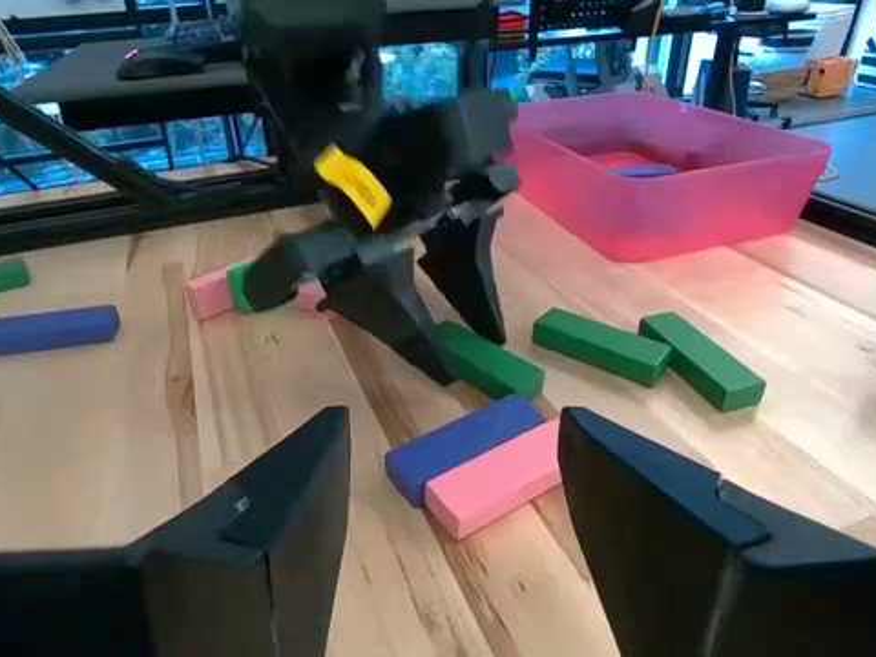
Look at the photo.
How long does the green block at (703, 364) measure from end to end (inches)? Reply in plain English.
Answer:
The physical length of the green block at (703, 364) comes to roughly 2.9 in.
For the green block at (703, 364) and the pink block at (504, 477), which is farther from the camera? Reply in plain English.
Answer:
Measured from the camera, the farther of the green block at (703, 364) and the pink block at (504, 477) is the green block.
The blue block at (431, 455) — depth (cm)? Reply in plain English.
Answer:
The depth of the blue block at (431, 455) is 26.1 cm.
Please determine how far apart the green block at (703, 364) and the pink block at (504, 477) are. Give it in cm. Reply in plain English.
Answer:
distance from the green block at (703, 364) to the pink block at (504, 477) is roughly 13.4 cm
